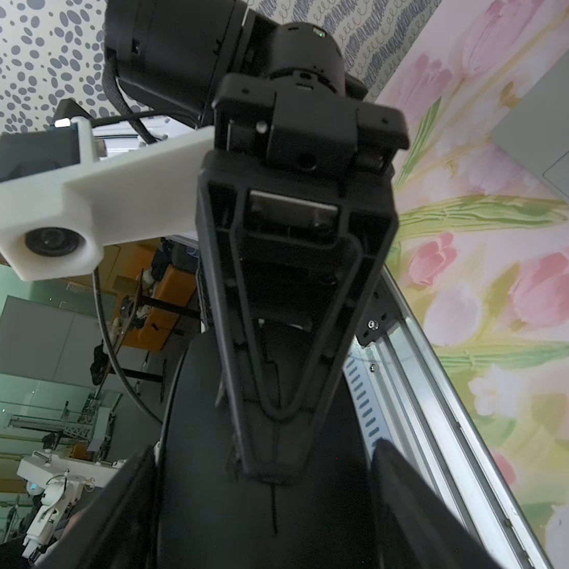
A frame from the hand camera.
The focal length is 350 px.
1. How far is the fingertip position from the mouse at 253,529?
1.6 cm
